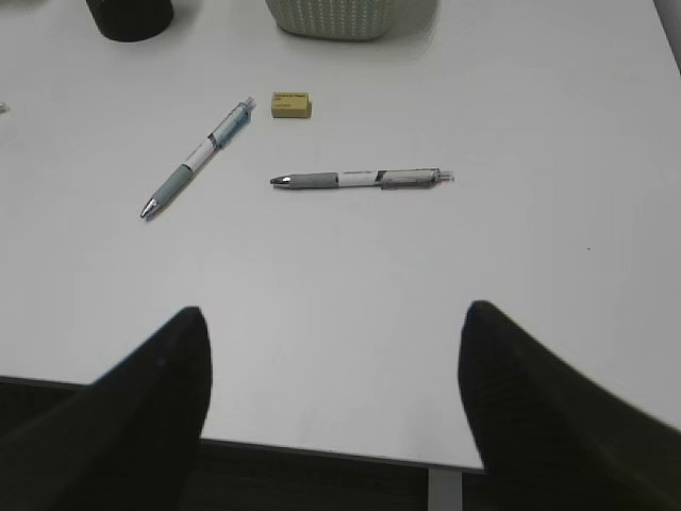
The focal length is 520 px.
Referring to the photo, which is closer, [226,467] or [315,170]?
[315,170]

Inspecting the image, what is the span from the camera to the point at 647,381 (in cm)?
33.1

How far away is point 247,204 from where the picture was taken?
409mm

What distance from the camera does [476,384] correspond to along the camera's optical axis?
0.11m

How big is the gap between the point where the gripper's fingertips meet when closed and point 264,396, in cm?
22.6

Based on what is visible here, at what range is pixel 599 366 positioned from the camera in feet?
1.10

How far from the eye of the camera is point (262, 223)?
1.312 feet

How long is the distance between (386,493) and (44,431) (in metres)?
1.03

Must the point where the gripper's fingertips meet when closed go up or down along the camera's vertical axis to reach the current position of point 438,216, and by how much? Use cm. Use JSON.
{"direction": "up", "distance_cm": 4.0}

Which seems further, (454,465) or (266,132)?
(266,132)

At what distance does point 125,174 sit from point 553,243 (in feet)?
1.12

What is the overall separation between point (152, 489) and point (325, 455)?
24.6 centimetres

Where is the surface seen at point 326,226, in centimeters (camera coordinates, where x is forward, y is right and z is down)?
(39.7, -1.3, -0.7)

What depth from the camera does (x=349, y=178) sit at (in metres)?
0.41

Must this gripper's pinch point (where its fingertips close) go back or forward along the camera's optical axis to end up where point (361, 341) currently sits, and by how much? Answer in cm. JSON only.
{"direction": "forward", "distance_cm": 22.6}

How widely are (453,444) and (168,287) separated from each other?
0.711 feet

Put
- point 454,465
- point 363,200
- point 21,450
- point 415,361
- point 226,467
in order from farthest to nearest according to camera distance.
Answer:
point 226,467
point 363,200
point 415,361
point 454,465
point 21,450

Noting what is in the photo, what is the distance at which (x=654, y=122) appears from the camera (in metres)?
0.45

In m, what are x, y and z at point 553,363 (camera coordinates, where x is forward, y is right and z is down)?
(0.091, 0.037, 0.022)

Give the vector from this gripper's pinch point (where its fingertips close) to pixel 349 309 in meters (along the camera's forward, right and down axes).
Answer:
(0.239, 0.006, 0.025)

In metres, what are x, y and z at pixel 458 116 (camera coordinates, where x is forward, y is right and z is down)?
(0.459, 0.101, -0.105)

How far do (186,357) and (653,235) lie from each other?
38.8cm

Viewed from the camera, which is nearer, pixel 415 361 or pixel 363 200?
pixel 415 361

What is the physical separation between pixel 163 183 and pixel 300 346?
173mm

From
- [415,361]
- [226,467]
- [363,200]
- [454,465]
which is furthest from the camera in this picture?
[226,467]

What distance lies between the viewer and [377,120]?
0.46 m

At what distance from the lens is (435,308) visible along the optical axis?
0.36 metres
